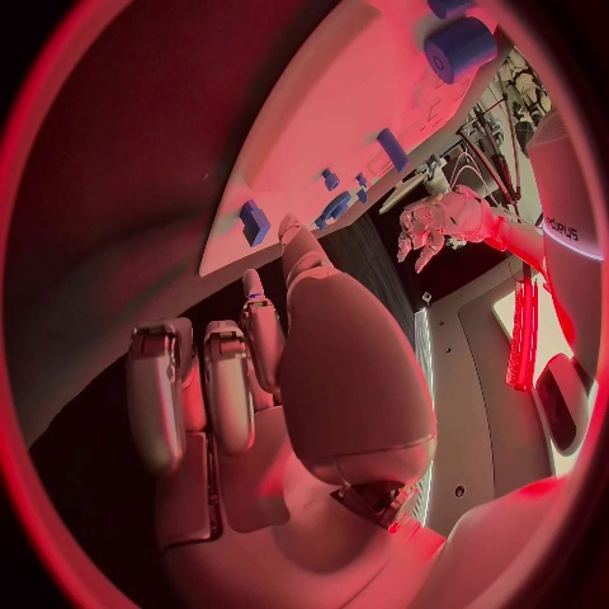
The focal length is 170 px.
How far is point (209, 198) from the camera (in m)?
0.101
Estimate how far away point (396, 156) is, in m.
0.128
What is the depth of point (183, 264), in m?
0.140
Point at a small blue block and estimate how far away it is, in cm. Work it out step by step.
Pixel: (256, 225)
Edge pixels: (243, 227), (265, 216)
Span in pixels = sqrt((265 - 243)**2 + (227 - 216)**2) = 25 px
Real span ~ 2.0 cm
Distance from the camera = focal length * real span / span in pixels = 170 * 2.0 / 25 = 13.6 cm
